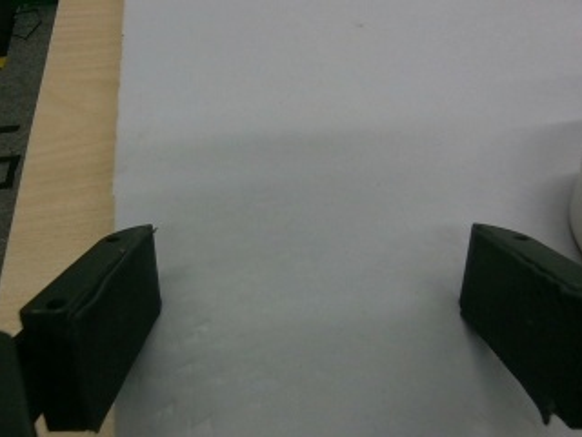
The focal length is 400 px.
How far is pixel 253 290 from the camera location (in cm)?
9.1

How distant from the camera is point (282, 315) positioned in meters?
0.088

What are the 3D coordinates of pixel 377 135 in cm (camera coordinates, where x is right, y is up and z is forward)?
(2.6, 2.5, 11.9)

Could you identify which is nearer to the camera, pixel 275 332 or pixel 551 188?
pixel 275 332

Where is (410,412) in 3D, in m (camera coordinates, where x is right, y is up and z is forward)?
(0.024, -0.039, 0.079)

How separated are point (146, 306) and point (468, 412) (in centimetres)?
6.9

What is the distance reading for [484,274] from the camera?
8.2cm

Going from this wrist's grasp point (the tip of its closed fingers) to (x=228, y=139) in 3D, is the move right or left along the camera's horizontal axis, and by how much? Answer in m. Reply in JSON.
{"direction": "left", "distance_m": 0.025}

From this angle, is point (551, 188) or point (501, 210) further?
point (551, 188)

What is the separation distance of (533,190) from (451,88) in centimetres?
4.7

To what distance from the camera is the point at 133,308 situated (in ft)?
0.253

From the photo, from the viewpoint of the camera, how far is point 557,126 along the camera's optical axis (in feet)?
0.446

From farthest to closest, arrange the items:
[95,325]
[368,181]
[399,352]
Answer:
[368,181]
[399,352]
[95,325]

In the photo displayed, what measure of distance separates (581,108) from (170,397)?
15.9 centimetres

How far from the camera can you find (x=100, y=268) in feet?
0.233

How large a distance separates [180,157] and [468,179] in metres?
0.080

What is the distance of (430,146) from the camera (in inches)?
4.60

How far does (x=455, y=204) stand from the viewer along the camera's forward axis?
10.3 centimetres

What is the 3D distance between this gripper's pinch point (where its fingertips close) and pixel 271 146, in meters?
0.031

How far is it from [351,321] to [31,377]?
0.201 feet

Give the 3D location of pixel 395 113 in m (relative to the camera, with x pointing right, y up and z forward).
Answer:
(0.036, 0.036, 0.135)

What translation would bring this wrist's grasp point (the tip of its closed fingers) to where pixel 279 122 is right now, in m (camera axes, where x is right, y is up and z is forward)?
(-0.010, 0.037, 0.009)

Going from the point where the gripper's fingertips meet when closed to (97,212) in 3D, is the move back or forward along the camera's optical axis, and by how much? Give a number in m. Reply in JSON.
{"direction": "forward", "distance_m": 0.023}

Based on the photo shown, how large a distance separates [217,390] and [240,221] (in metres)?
0.040

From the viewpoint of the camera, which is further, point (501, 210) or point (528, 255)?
point (501, 210)

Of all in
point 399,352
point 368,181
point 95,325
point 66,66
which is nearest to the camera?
point 95,325

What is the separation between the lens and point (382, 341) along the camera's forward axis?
0.086m
